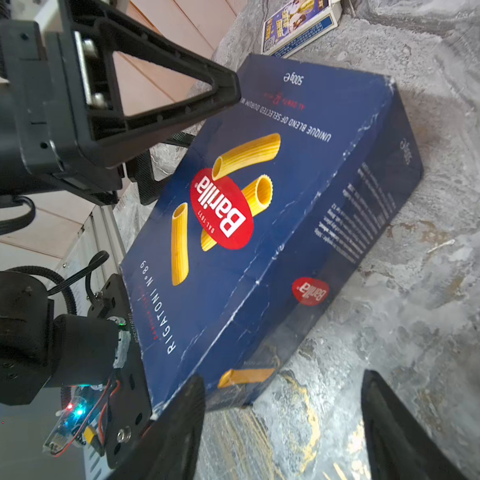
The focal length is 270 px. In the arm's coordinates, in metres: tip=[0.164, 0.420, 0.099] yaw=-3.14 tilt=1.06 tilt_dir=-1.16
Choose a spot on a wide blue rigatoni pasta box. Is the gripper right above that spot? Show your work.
Wide blue rigatoni pasta box: pixel (266, 216)
Spot straight below the gripper: (358, 383)
Error right in the image ≈ -0.010 m
Error up in the image ≈ 0.072 m
Image right, in the arm's axes = (cos(yaw), sin(yaw)) = (cos(-3.14), sin(-3.14)) = (-1.000, -0.002)
Image up, in the arm's axes = (-sin(yaw), cos(yaw)) = (0.002, -1.000)
Move = error right × image right + error up × image up = -0.010 × (-1.000, -0.002) + 0.072 × (0.002, -1.000) = (0.010, -0.072) m
Goal = tip + move = (0.164, 0.420) + (0.010, -0.072) = (0.174, 0.348) m
Distance to move = √(0.010² + (-0.072)²) = 0.073 m
Lined up (within 0.02 m)? 0.073 ≥ 0.02, so no
